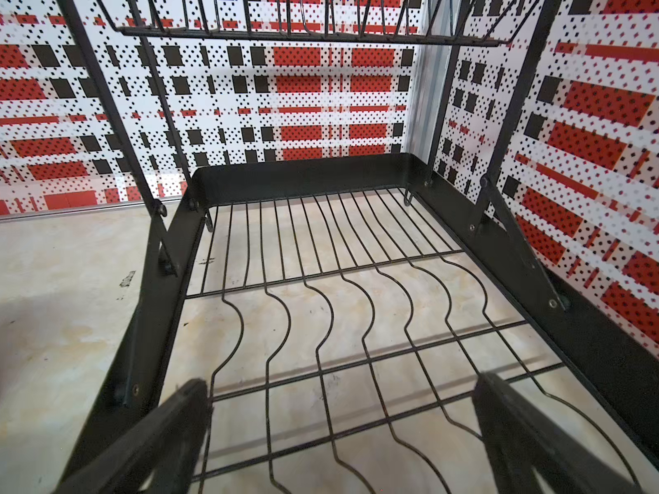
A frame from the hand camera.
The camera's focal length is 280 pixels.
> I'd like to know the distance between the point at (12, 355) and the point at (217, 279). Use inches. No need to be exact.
~6 inches
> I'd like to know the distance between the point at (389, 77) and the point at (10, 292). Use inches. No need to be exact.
~21 inches
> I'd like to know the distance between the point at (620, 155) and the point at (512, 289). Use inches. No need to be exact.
~5 inches
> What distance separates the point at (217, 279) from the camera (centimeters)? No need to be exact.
~29 centimeters
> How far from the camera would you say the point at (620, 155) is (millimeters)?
~225 millimeters
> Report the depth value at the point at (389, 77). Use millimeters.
~440 millimeters
